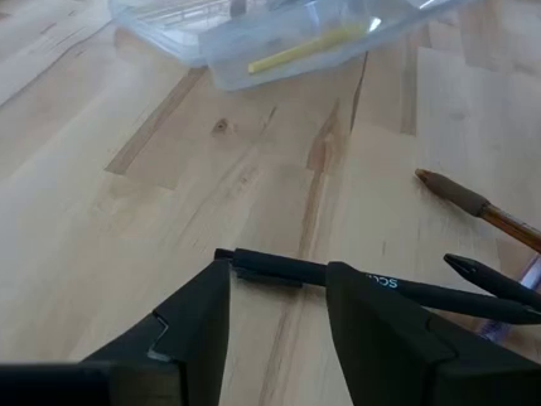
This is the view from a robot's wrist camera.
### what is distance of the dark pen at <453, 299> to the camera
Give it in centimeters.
18.9

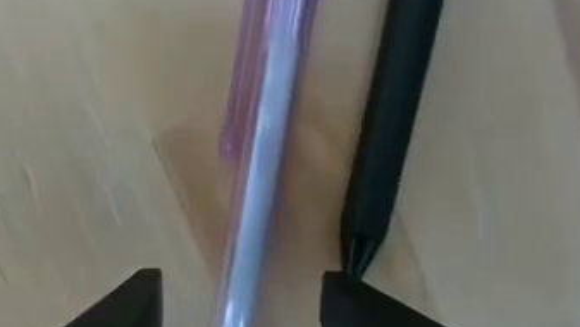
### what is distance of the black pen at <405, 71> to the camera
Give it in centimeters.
12.5

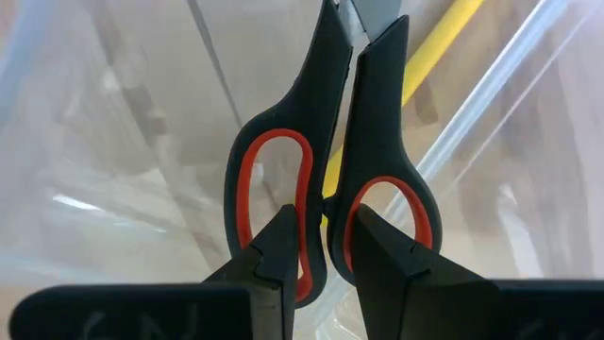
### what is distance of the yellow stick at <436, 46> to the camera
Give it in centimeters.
12.7

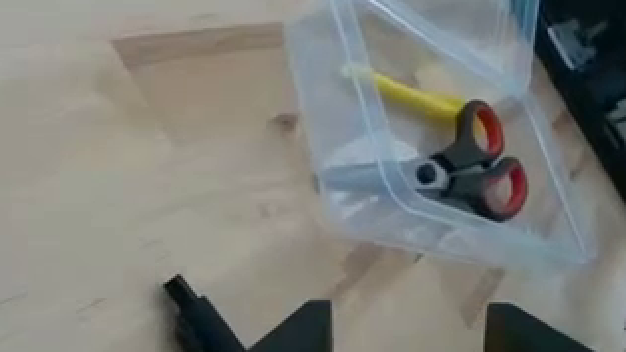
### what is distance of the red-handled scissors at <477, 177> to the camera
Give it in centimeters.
37.4

